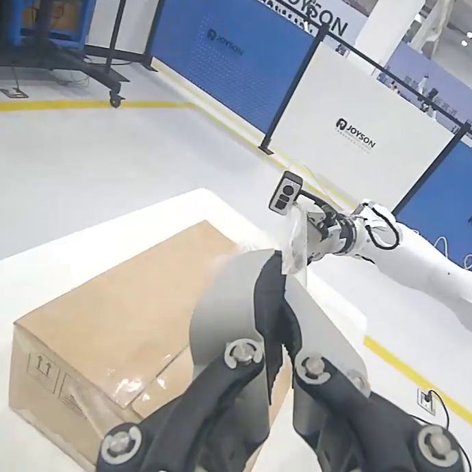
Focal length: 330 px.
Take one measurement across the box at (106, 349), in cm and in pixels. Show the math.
Real size ≈ 33.3 cm
Endpoints: (26, 420), (232, 241)
Size in the image = √((232 - 26)² + (420 - 241)²) = 273 px
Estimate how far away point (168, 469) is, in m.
0.062
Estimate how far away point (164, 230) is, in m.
0.701
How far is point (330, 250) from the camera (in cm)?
52.7
